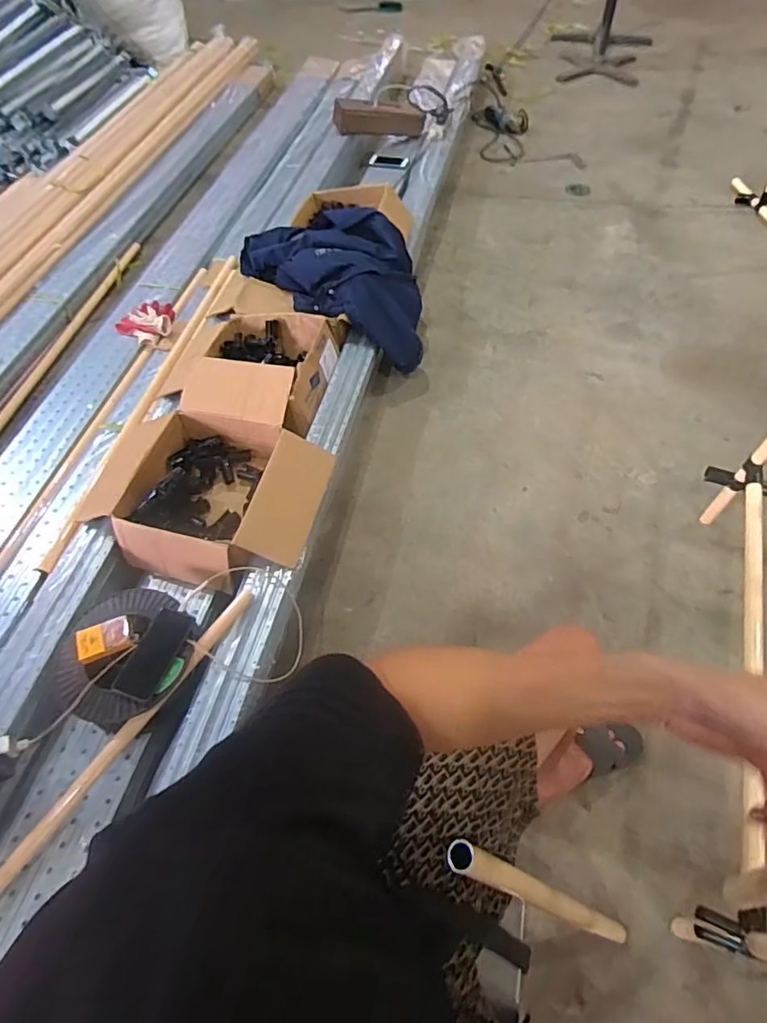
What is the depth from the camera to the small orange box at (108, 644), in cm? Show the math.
Edges: (75, 654), (134, 633)
Physical size across the line of sight ~ 11.2 cm
Size in the image = sqrt((134 - 75)**2 + (654 - 633)**2) = 63 px
Focal length ~ 530 px
Distance from the camera = focal length * physical size / size in the image = 530 * 11.2 / 63 = 94.2 cm
